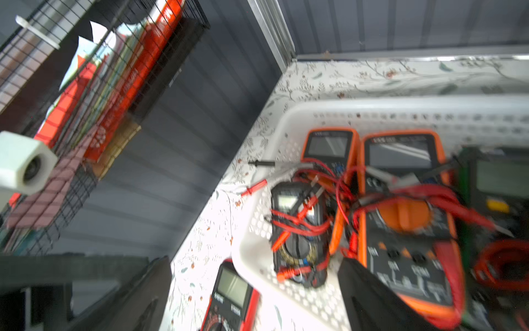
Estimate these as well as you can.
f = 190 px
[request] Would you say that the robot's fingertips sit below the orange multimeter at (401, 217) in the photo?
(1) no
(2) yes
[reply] (2)
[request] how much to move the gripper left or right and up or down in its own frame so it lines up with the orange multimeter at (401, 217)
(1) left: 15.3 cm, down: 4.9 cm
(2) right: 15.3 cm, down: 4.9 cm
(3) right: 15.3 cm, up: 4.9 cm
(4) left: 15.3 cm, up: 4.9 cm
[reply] (2)
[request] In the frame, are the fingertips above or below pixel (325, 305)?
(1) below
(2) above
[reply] (2)
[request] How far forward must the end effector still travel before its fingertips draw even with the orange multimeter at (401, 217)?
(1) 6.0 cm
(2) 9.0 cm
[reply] (2)
